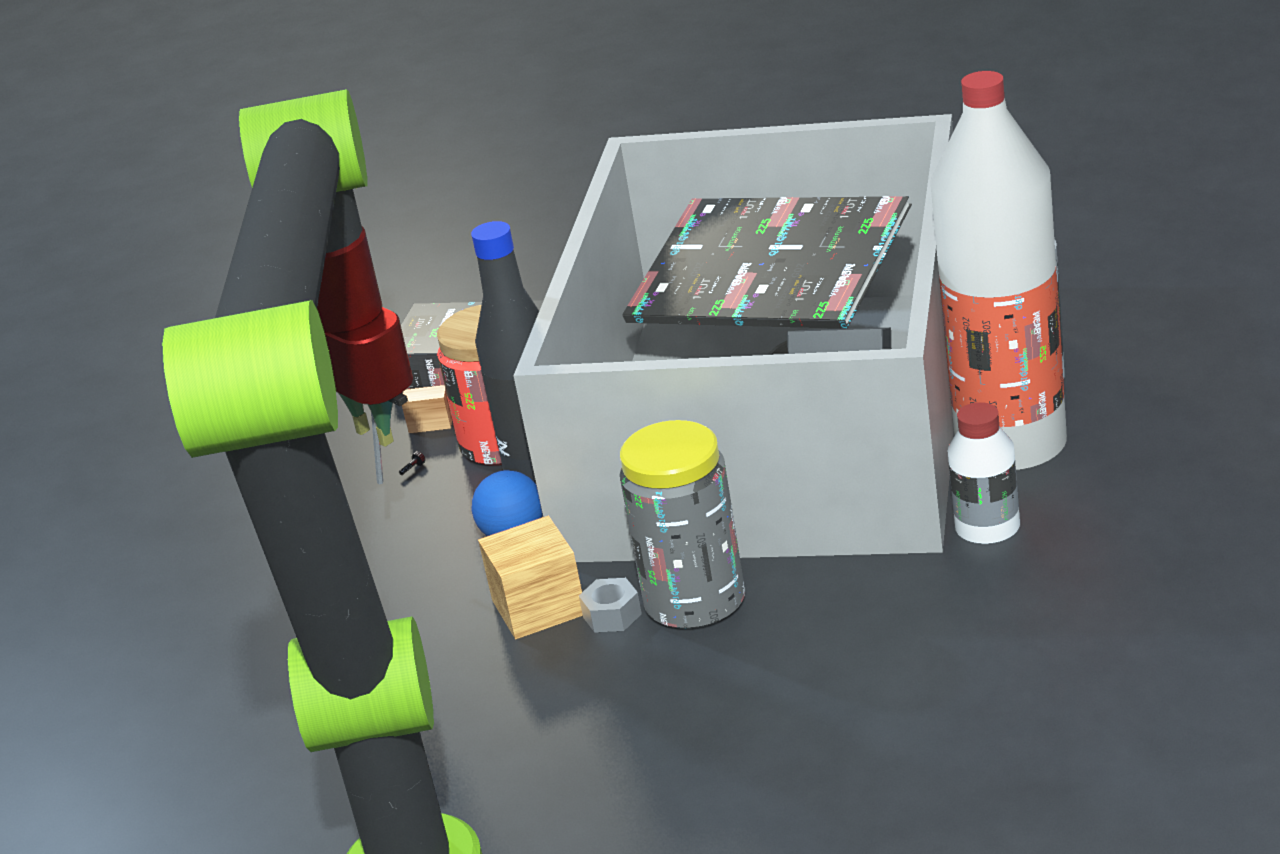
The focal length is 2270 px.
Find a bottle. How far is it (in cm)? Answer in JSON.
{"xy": [983, 476], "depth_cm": 165.8}
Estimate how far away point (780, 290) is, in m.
1.830
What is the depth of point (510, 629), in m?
1.685
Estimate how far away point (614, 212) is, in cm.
194.9
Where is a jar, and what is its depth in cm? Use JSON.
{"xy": [681, 524], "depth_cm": 160.0}
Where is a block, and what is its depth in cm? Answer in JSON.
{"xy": [427, 409], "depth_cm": 194.0}
